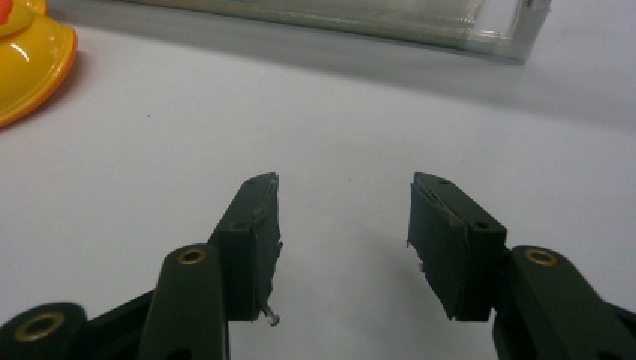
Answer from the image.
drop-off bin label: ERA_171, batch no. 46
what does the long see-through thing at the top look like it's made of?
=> It looks like clear plastic.
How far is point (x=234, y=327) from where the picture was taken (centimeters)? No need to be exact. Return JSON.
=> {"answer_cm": 11}
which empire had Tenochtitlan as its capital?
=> The Aztec Empire
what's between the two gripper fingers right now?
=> Nothing is between the fingers, just the bare white surface behind them.
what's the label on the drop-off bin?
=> The drop-off bin label is ERA_171.
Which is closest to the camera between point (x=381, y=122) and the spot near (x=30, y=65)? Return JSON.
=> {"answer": "point (x=381, y=122)"}
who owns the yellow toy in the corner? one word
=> Unknown
